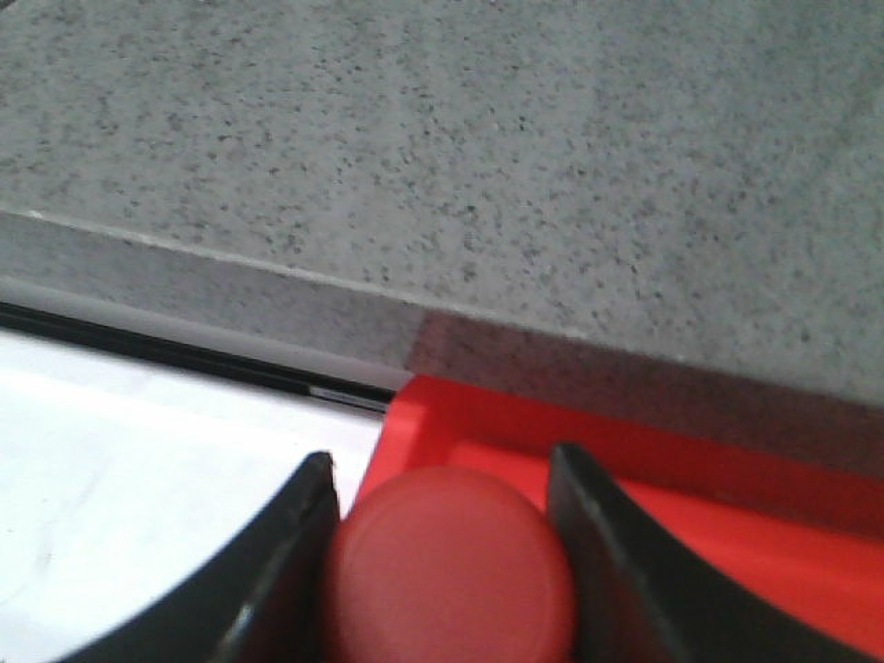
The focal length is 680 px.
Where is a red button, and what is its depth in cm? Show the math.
Pixel: (446, 569)
Opposite edges: (328, 564), (567, 564)
Size in the image = 567 - 328 = 239 px
True size ~ 3.3 cm
Distance from the camera = focal length * true size / size in the image = 680 * 3.3 / 239 = 9.4 cm
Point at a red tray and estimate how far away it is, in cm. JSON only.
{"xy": [790, 528], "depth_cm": 25.8}
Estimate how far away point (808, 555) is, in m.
0.253
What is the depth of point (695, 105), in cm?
27.7
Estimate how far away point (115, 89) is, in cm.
27.1
